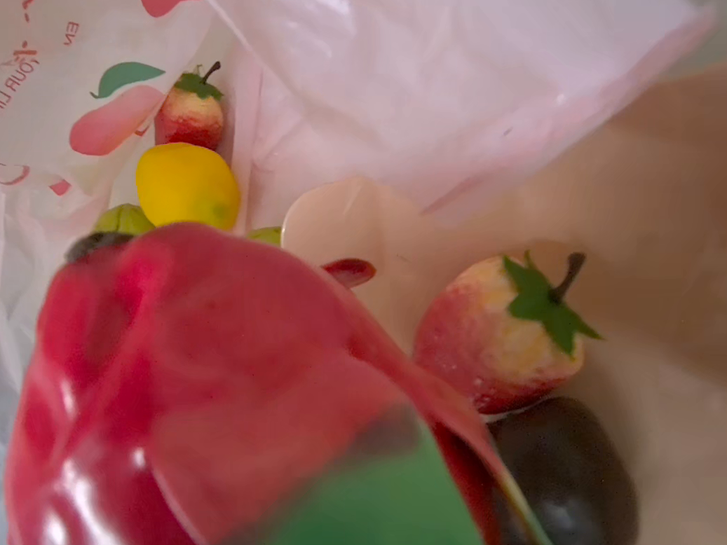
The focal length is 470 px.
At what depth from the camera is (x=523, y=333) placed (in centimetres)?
18.6

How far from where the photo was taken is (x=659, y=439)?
19.8 cm

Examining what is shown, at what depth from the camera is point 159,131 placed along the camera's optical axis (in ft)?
1.101

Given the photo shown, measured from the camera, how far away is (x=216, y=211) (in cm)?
31.1

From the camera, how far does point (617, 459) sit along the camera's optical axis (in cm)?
19.3

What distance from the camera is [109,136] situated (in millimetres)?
266

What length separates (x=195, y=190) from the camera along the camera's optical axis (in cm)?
30.3

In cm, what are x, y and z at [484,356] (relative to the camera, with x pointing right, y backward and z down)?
(4.4, -19.3, 3.1)

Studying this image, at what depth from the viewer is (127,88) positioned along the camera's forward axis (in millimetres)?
245

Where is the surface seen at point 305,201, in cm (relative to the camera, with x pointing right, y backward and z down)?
(-3.0, -22.5, -3.1)

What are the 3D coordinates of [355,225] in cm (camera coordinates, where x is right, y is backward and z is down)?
(-0.7, -23.5, -2.1)

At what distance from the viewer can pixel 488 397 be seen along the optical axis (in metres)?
0.198
